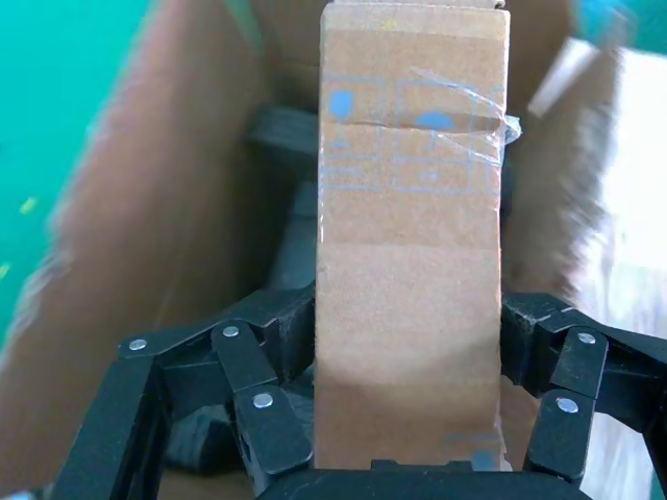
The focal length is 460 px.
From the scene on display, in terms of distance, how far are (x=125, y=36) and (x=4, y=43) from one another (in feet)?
0.440

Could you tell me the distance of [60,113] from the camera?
0.514 meters

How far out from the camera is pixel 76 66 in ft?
1.701

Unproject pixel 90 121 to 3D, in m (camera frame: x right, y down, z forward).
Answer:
(-0.259, -0.138, 0.510)

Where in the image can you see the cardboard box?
(411,261)

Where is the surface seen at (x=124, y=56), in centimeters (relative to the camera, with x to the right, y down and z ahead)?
(-22.5, -21.0, 51.4)

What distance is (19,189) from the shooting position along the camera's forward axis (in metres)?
0.509

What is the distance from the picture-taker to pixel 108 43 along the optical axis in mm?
517

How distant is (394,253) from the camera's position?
4.84 inches

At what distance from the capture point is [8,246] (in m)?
0.503

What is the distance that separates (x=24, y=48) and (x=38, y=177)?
14.7 centimetres

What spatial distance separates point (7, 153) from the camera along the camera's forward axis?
51.5cm

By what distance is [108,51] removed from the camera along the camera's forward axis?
1.694 ft
